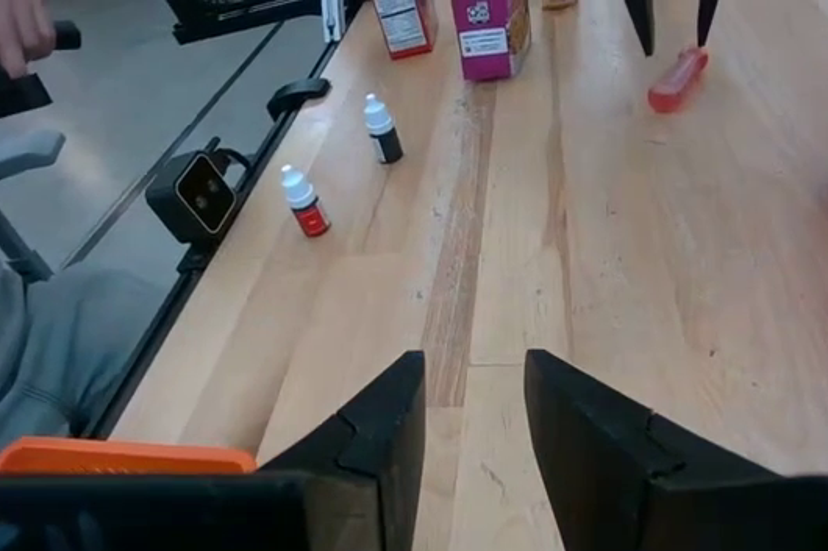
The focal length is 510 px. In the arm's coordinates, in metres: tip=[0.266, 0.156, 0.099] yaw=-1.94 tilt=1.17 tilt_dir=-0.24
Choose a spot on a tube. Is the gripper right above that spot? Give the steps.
Tube: pixel (675, 78)
Where the gripper would land: (538, 533)
Gap right in the picture ≈ 0.134 m
Gap up in the picture ≈ 0.262 m
Picture right, in the arm's axes = (cos(yaw), sin(yaw)) = (cos(-1.94), sin(-1.94)) = (-0.361, -0.933)
Picture up, in the arm's axes = (-sin(yaw), cos(yaw)) = (0.933, -0.361)
Move = gap right × picture right + gap up × picture up = 0.134 × (-0.361, -0.933) + 0.262 × (0.933, -0.361) = (0.196, -0.220) m
New position = tip + move = (0.266, 0.156) + (0.196, -0.220) = (0.462, -0.064) m
Length of the move = √(0.196² + (-0.220)²) = 0.295 m
Lined up (within 0.02 m)? 0.295 ≥ 0.02, so no
